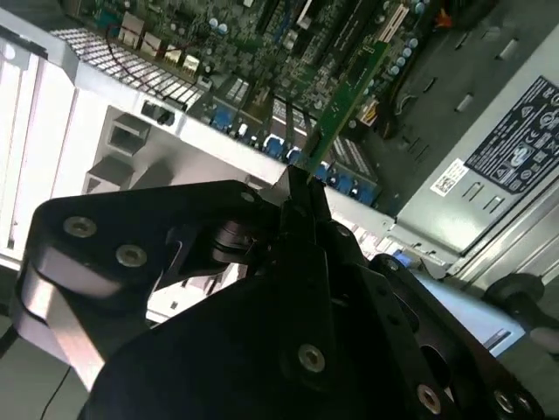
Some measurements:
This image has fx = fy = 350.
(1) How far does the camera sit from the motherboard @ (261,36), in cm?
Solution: ~32.1 cm.
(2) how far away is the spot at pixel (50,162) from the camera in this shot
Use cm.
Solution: ~41.0 cm.
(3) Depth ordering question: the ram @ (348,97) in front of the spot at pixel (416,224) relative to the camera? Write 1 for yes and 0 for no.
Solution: 1
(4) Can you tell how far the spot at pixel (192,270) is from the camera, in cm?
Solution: ~10.5 cm.
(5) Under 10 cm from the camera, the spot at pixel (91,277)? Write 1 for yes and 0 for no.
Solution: 1
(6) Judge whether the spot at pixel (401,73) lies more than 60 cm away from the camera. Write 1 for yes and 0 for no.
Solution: 0
